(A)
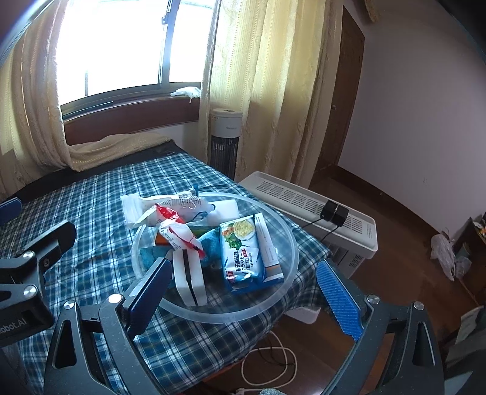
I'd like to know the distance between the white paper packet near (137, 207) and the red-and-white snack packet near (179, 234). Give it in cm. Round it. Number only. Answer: 9
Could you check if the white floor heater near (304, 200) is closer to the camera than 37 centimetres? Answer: no
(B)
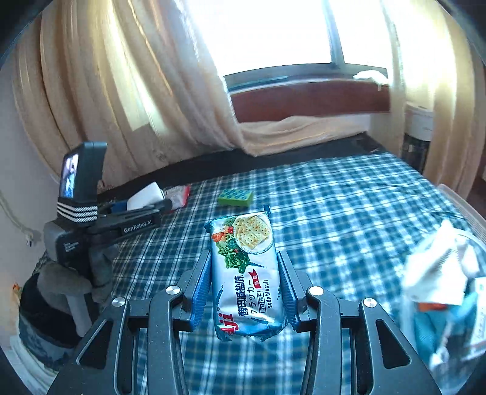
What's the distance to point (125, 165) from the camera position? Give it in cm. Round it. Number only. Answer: 51
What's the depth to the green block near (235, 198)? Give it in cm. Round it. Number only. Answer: 33
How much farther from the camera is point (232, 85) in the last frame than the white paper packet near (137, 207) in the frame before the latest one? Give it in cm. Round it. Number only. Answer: 26
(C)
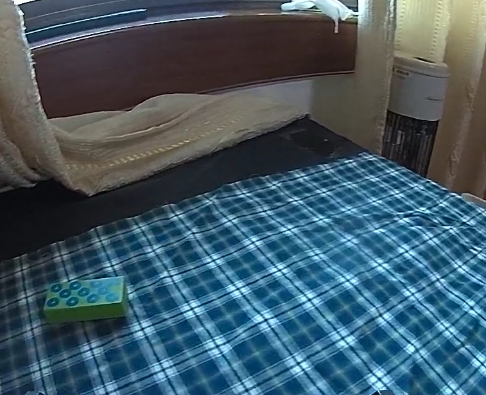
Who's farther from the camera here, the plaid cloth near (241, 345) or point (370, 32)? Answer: point (370, 32)
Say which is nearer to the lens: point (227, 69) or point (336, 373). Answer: point (336, 373)
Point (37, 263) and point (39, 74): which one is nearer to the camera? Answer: point (37, 263)
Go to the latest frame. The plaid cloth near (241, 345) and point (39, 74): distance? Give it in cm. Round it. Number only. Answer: 37
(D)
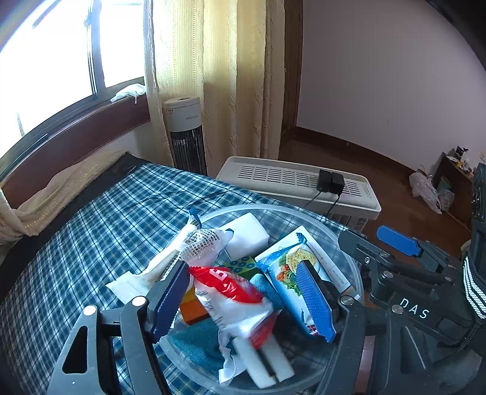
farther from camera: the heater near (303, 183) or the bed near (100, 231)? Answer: heater
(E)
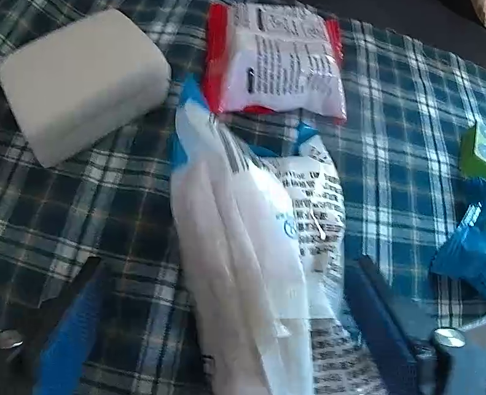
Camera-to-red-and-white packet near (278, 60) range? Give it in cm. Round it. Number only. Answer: 15
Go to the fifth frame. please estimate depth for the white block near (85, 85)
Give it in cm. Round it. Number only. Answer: 12
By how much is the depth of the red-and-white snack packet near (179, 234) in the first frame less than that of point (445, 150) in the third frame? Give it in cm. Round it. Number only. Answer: 74
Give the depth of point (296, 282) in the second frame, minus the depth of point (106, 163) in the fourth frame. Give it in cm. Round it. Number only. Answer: -32
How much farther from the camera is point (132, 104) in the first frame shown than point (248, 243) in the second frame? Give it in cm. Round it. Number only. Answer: 38
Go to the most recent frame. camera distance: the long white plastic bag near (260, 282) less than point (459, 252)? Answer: yes
